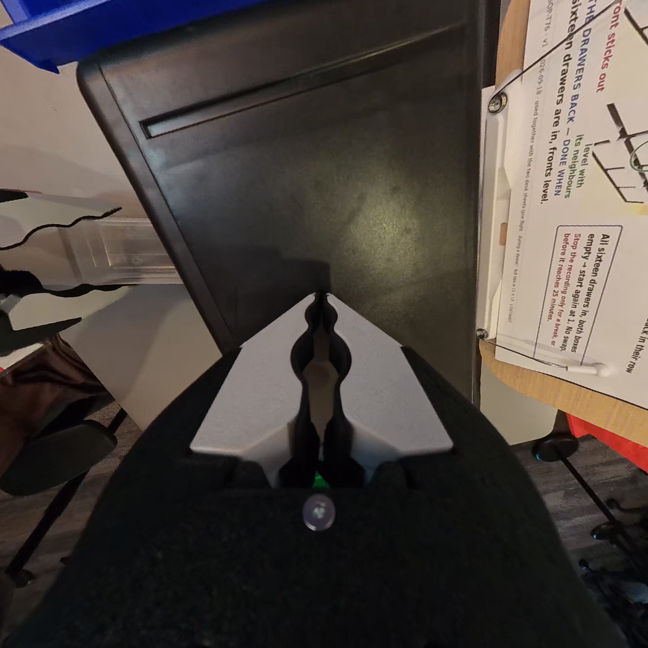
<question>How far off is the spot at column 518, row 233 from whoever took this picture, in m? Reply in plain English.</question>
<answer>The z-distance from the camera to the spot at column 518, row 233 is 0.222 m.</answer>
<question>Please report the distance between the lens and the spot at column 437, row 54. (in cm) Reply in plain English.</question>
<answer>The spot at column 437, row 54 has a depth from the camera of 11.0 cm.</answer>
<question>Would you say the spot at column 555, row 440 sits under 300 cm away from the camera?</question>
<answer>yes</answer>
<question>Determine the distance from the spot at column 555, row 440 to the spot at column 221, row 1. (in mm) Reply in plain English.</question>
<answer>As the crow flies, the spot at column 555, row 440 to the spot at column 221, row 1 is 2148 mm.</answer>
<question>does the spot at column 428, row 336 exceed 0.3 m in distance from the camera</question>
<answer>no</answer>
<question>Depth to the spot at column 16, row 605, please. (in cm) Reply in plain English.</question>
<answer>The camera is separated from the spot at column 16, row 605 by 191.5 cm.</answer>
